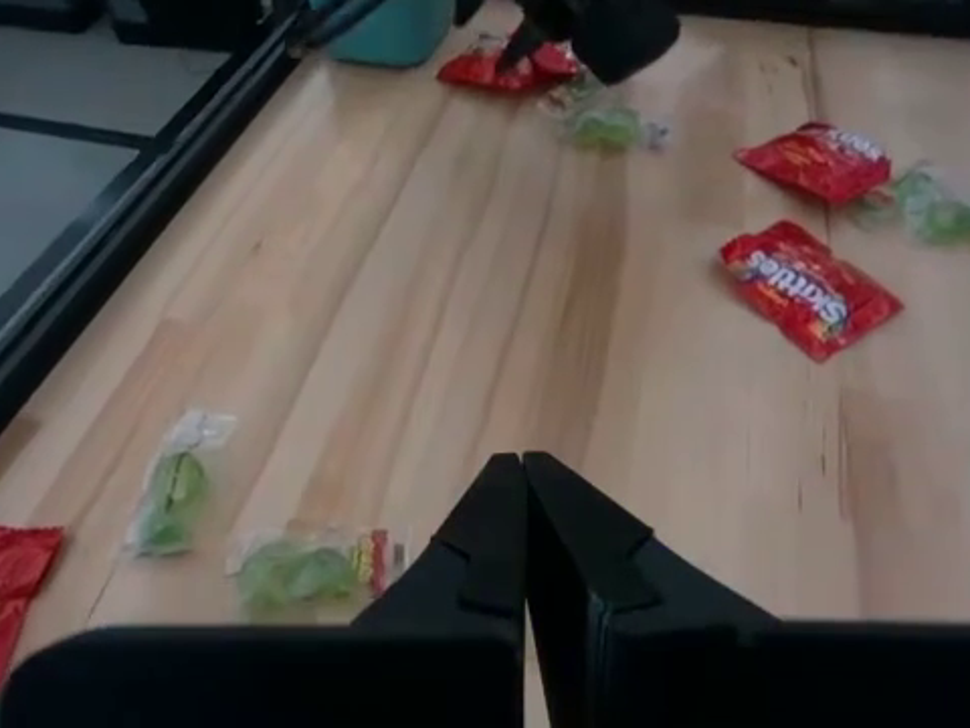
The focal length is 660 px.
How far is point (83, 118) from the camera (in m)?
1.981
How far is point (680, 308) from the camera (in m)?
0.348
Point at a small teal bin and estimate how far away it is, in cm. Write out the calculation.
Location: (395, 39)
Opposite edges: (346, 33), (445, 33)
Size in pixels = 445 − 346 = 99 px
True size ≈ 7.7 cm
Distance = focal length × true size ÷ size in pixels = 660 × 7.7 ÷ 99 = 51.3 cm
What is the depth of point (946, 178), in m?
0.389
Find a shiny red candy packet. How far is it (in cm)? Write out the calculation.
Location: (825, 304)
Opposite edges: (743, 235), (862, 334)
Size in pixels = √((862 − 743)² + (334 − 235)²) = 155 px
True size ≈ 8.2 cm
Distance = focal length × true size ÷ size in pixels = 660 × 8.2 ÷ 155 = 34.9 cm
